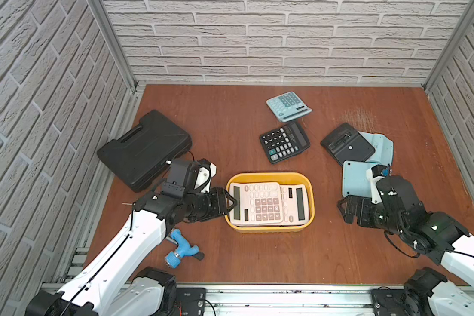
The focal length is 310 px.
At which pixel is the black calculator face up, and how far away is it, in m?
(283, 142), 1.036 m
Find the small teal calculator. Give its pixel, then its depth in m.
(288, 106), 1.137 m
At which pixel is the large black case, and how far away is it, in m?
(132, 154), 0.965 m
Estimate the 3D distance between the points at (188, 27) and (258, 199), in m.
0.624
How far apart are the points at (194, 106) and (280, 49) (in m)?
0.383
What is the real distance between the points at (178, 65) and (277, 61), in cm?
38.3
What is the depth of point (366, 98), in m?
1.194
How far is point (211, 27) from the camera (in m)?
1.072
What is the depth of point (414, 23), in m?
1.060
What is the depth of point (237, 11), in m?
1.030
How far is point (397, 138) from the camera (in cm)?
108.4
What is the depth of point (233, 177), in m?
0.903
